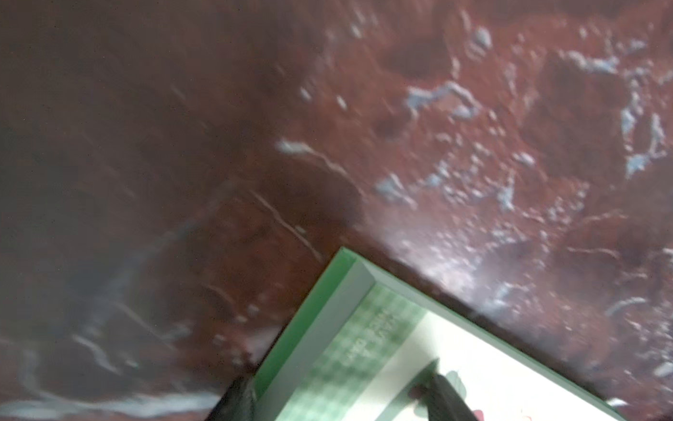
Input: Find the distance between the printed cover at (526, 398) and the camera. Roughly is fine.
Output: Roughly 4 inches from the viewpoint.
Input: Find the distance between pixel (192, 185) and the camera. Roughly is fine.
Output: Roughly 3 inches from the viewpoint.
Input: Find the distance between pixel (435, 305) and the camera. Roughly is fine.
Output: Roughly 4 inches from the viewpoint.
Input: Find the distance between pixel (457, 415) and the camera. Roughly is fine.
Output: Roughly 3 inches from the viewpoint.
